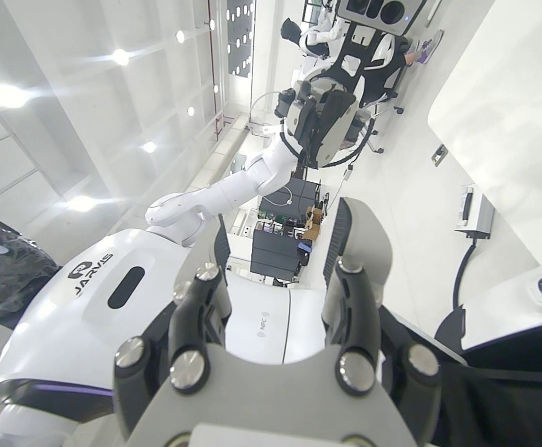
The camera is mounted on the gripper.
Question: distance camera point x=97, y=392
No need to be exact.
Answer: Estimated at 0.32 meters.

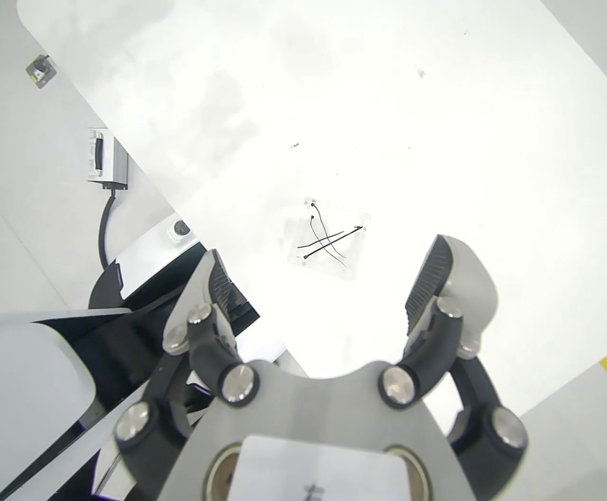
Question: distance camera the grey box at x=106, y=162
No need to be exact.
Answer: Estimated at 0.99 meters.

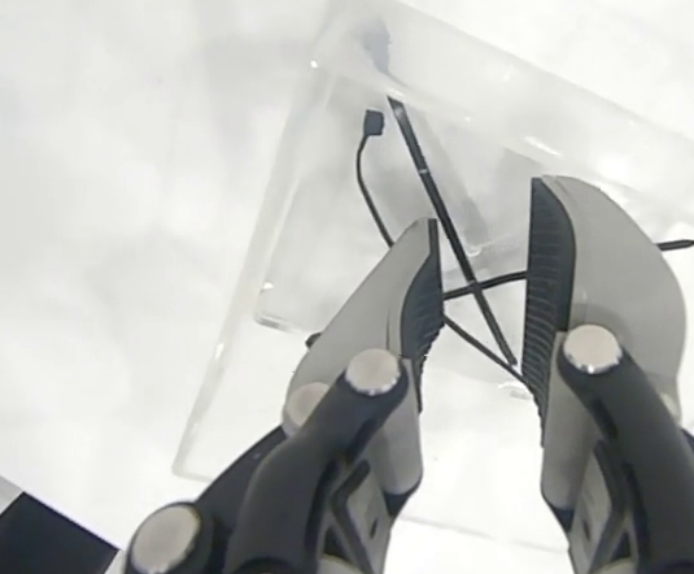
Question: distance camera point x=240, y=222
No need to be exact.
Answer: Estimated at 0.14 meters.

